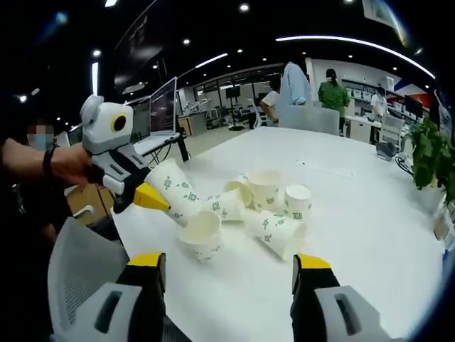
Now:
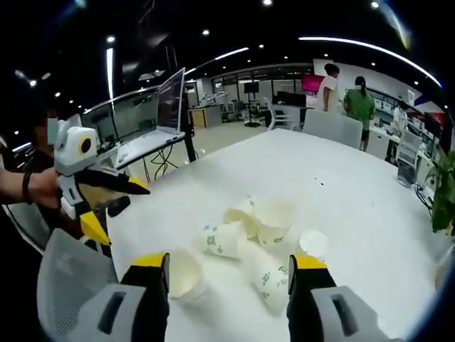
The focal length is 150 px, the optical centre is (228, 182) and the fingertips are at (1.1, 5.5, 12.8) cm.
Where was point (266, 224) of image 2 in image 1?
[258, 184]
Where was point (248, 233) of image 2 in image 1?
[245, 201]
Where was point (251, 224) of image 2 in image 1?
[246, 191]
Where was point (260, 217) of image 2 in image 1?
[253, 181]
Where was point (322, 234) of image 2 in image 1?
[307, 189]
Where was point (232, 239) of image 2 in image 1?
[233, 204]
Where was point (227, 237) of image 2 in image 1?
[229, 202]
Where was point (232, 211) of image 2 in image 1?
[230, 183]
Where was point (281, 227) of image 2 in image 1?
[272, 185]
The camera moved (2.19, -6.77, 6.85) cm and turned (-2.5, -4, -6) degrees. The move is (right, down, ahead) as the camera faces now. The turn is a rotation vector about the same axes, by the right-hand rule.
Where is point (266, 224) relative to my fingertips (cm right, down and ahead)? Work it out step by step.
Same point in image 1: (258, 184)
Lens distortion: small
Corrected for the turn = (258, 184) rotated by (2.5, 4, 6) degrees = (269, 181)
Parallax in y = 181 - 224 = -43 px
Pixels from centre = 181 - 182 = -1 px
Depth = (focal length * move down - pixels from centre * move ahead) / parallax = (150 * (-6.77) - (-1) * 6.85) / (-43) = (-1015.5 - (-6.85)) / (-43) = -1008.65 / (-43) = 23.5 cm
Right of the camera ~ 6.3 cm
Down from the camera ~ 6.8 cm
Offset = (right, down, depth) - fingertips = (6.3, 6.8, 23.5) - (1.1, 5.5, 12.8) = (5.2, 1.3, 10.7) cm
Would closing now pinch that exact spot? no
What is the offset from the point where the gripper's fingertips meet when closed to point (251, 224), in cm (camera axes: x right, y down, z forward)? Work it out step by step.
Same point in image 1: (246, 191)
Lens distortion: small
Corrected for the turn = (246, 191) rotated by (2.5, 4, 6) degrees = (256, 187)
Parallax in y = 187 - 224 = -37 px
Pixels from centre = 187 - 182 = 5 px
Depth = (focal length * move down - pixels from centre * move ahead) / parallax = (150 * (-6.77) - 5 * 6.85) / (-37) = (-1015.5 - 34.25) / (-37) = -1049.75 / (-37) = 28.4 cm
Right of the camera ~ 4.6 cm
Down from the camera ~ 8.1 cm
Offset = (right, down, depth) - fingertips = (4.6, 8.1, 28.4) - (1.1, 5.5, 12.8) = (3.5, 2.6, 15.6) cm
Would closing now pinch that exact spot? no
